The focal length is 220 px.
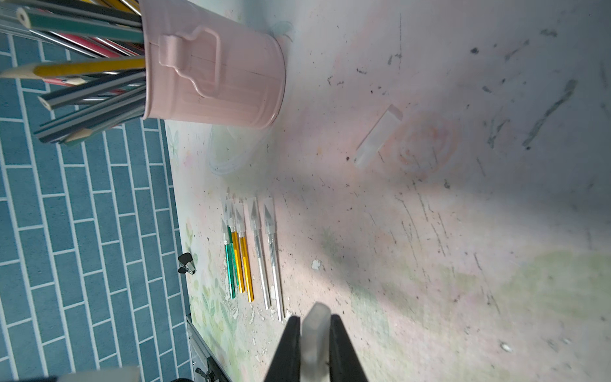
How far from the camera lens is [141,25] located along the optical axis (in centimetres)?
14.7

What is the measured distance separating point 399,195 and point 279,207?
0.143 m

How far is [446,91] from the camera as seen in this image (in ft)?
0.414

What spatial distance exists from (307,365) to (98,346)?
2.481ft

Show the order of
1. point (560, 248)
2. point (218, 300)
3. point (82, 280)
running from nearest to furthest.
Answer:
point (560, 248) → point (218, 300) → point (82, 280)

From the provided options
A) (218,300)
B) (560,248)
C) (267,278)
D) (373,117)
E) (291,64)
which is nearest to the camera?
(560,248)

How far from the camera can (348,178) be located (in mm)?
181

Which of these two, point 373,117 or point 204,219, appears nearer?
point 373,117

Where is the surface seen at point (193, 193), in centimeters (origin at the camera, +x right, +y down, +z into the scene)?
(-24.7, 0.6, 49.0)

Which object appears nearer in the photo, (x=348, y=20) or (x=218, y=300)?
(x=348, y=20)

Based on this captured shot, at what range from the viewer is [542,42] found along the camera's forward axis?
0.098 m

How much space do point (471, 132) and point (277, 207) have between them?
0.192m

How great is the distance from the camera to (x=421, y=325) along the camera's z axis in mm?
149

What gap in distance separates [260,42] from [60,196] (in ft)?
1.996

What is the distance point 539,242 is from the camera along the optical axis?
10.3cm

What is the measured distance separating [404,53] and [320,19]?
84mm

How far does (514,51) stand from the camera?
105 mm

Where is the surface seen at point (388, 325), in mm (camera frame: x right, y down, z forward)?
(65, 98, 167)

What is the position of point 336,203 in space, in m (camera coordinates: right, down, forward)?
(0.028, 0.011, 0.193)

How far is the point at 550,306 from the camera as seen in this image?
10.2 cm

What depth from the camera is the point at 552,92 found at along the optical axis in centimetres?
9.7

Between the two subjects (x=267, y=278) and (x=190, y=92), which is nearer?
(x=190, y=92)

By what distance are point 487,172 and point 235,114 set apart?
0.658 ft
